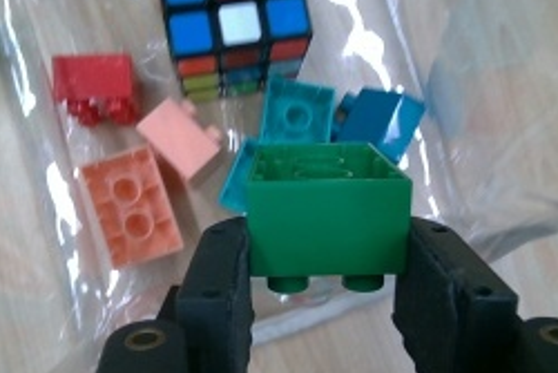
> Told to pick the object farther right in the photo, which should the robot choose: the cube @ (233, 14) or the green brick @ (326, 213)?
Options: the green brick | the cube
the green brick
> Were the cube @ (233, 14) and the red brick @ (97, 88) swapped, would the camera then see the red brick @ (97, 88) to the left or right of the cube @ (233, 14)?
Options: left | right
right
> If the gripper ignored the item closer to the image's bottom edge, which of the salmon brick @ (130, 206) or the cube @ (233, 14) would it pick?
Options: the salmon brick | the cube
the cube
